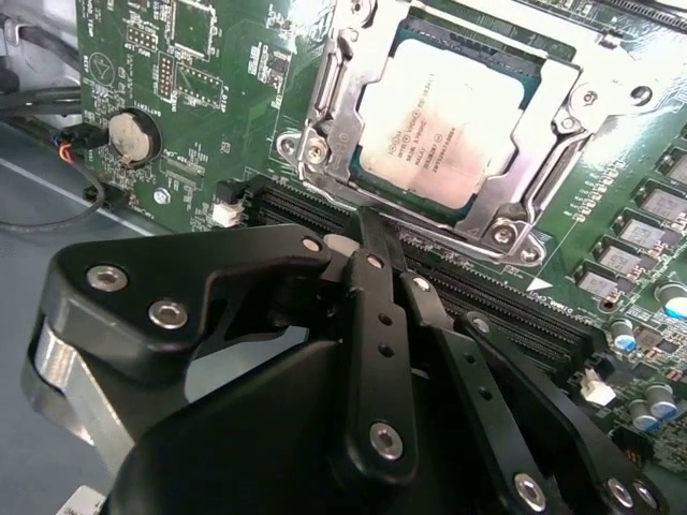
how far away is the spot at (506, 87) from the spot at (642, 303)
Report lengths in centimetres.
I'd say 8.8 cm.

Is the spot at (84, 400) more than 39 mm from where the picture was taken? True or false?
True

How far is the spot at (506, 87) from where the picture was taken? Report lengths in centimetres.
That's 11.9 cm.

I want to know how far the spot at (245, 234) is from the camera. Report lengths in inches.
It's roughly 4.1 in from the lens.

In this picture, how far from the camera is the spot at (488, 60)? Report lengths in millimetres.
That's 119 mm.

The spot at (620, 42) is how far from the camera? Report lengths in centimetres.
It's about 11.0 cm away.

